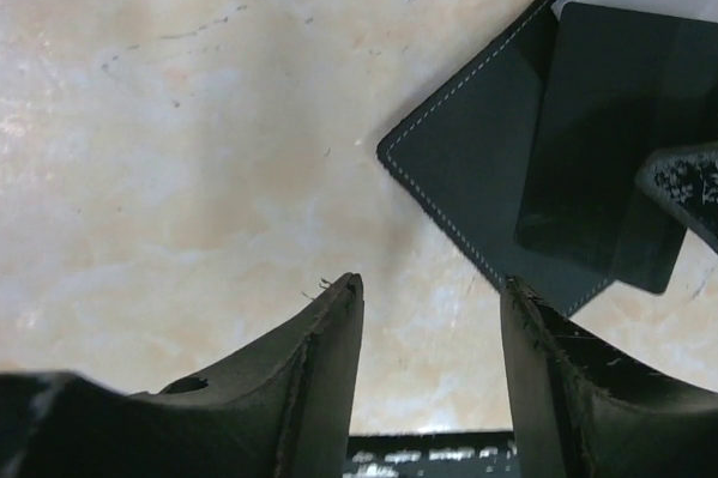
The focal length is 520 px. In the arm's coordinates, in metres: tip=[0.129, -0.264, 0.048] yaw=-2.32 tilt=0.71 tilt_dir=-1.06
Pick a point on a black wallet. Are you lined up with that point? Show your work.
Black wallet: at (452, 153)
Where the gripper would land if lowered vertically: (397, 243)
Gap right in the image: about 0.018 m
Gap up in the image: about 0.033 m
Image right, in the arm's axes = (cos(yaw), sin(yaw)) = (cos(-2.32), sin(-2.32)) = (-0.681, -0.732)
Image up, in the arm's axes = (-sin(yaw), cos(yaw)) = (0.732, -0.681)
Move = gap right * image right + gap up * image up = 0.018 * (-0.681, -0.732) + 0.033 * (0.732, -0.681) = (0.012, -0.036) m
New position = tip + move = (0.129, -0.264) + (0.012, -0.036) = (0.141, -0.300) m
Distance to move = sqrt(0.012^2 + (-0.036)^2) = 0.038 m
Lined up (within 0.02 m)? 0.038 >= 0.02, so no
